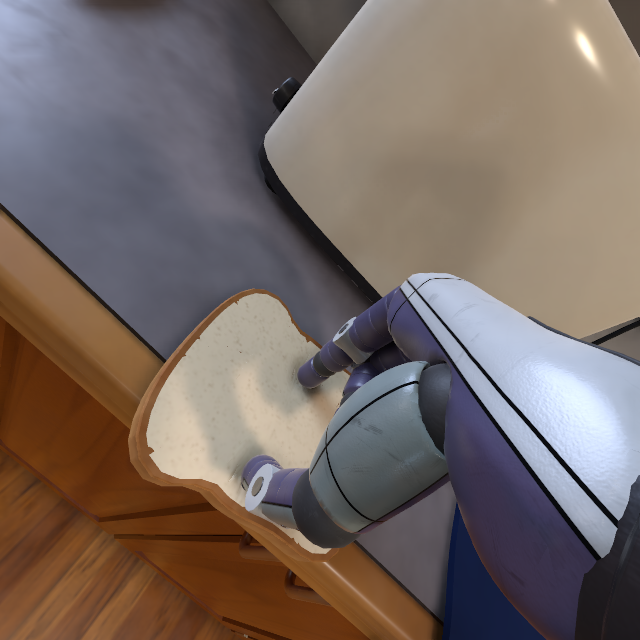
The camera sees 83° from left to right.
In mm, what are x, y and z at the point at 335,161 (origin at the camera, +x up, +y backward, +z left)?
(99, -223, -10)

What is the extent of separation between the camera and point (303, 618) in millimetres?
512

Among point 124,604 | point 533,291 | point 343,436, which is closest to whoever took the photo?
point 343,436

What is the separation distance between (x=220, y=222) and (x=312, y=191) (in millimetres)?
65

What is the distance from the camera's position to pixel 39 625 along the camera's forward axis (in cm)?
71.4

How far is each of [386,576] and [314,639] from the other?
518 mm

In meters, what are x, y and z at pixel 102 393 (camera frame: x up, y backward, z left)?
(-0.034, -0.165, 0.100)

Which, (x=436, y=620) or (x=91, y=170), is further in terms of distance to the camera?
(x=436, y=620)

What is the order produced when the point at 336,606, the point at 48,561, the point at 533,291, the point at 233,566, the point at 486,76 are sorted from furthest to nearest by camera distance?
the point at 48,561 > the point at 233,566 > the point at 533,291 > the point at 336,606 > the point at 486,76

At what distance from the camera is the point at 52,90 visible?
0.598 feet

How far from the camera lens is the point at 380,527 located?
20.3cm

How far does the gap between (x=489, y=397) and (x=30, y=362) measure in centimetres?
45.0

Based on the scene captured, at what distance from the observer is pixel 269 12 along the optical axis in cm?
38.9

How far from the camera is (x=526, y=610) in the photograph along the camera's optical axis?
0.05 metres

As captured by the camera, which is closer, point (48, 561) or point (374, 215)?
point (374, 215)

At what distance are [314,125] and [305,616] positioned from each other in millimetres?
603

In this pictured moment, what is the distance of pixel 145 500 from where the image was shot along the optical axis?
501 millimetres

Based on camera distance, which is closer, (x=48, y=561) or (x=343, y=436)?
(x=343, y=436)

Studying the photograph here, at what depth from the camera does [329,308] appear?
0.25m

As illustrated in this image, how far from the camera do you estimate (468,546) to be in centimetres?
23.7

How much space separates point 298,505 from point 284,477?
0.80 inches

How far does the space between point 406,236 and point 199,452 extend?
17.5cm

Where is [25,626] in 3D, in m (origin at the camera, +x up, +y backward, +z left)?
(-0.600, -0.702, 0.577)
